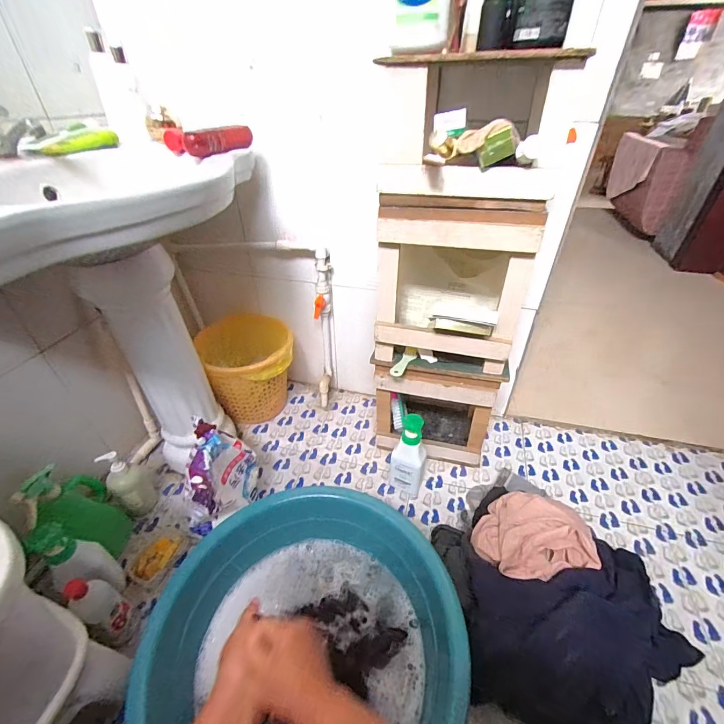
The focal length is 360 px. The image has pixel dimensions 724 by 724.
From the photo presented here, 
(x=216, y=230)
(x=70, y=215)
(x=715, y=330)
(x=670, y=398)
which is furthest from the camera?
(x=715, y=330)

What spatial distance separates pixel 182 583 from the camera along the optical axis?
1.983 feet

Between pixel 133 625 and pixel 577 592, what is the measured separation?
818 mm

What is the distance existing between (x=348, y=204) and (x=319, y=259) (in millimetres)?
168

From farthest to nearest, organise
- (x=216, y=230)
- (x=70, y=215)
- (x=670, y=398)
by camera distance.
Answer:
(x=670, y=398) > (x=216, y=230) > (x=70, y=215)

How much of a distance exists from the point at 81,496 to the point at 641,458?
140.5cm

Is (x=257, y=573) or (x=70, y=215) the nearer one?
(x=70, y=215)

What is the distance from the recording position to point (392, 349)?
832 millimetres

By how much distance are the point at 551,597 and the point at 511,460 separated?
1.440 feet

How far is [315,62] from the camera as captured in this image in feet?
2.411

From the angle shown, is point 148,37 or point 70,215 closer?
point 70,215

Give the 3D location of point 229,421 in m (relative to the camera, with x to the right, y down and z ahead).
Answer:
(-0.383, 0.172, 1.035)

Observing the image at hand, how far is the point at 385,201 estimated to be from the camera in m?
0.633

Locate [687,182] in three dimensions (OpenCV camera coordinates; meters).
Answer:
(1.743, -0.959, 1.924)

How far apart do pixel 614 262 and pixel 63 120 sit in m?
2.788

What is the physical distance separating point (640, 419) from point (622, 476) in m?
0.315

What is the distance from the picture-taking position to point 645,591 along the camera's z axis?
2.205 feet

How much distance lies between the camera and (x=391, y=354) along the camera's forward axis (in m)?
0.838

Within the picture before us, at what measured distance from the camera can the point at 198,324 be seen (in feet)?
3.718

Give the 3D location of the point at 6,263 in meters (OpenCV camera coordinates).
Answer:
(-0.378, -0.105, 0.382)

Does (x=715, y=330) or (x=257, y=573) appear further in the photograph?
(x=715, y=330)

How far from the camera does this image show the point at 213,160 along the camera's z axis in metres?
0.684

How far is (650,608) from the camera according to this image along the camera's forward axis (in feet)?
2.161
